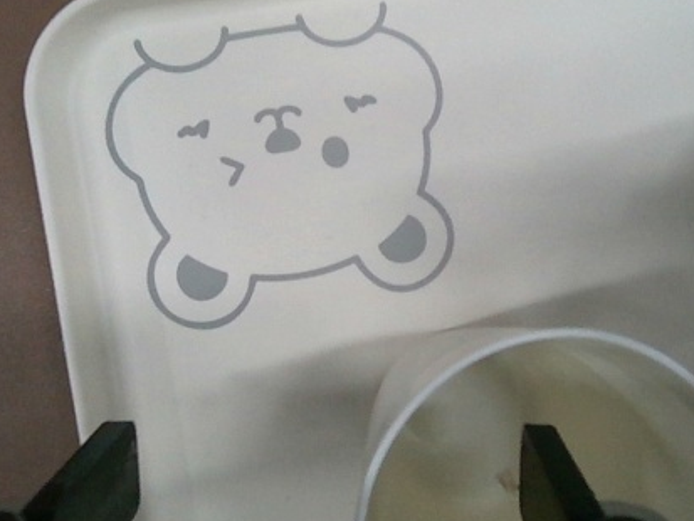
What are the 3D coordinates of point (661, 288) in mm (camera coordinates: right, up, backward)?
(101, -9, -206)

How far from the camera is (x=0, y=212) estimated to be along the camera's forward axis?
0.201 metres

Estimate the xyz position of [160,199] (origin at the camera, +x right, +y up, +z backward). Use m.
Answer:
(-0.057, 0.019, -0.200)

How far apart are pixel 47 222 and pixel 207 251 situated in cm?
4.5

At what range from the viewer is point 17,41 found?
20.0cm

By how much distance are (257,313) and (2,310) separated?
0.253 feet

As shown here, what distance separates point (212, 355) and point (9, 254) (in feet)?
0.227

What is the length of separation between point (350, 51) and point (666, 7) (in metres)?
0.105

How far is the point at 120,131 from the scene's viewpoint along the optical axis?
0.651ft

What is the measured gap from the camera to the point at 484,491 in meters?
0.203

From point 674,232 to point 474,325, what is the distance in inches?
2.83

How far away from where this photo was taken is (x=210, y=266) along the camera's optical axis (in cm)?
20.1

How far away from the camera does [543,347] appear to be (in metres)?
0.195

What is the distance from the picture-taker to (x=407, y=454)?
0.202 meters

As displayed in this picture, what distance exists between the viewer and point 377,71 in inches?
7.92

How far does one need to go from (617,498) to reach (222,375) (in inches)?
4.69

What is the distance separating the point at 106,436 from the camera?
146 millimetres

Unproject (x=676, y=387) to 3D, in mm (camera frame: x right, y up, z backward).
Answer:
(87, -33, -170)
